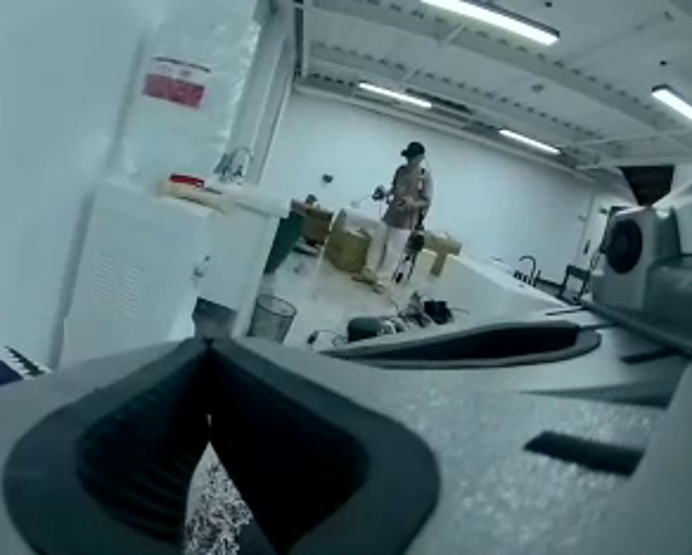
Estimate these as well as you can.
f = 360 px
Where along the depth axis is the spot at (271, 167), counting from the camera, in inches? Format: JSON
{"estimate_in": 193.1}

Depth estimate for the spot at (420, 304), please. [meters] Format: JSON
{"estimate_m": 4.011}

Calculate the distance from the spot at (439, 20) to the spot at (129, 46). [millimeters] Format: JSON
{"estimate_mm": 3762}

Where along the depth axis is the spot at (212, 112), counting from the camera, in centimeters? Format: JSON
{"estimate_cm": 74.2}

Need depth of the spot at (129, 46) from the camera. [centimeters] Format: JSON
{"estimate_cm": 65.0}

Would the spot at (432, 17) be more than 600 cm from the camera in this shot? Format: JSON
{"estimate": false}

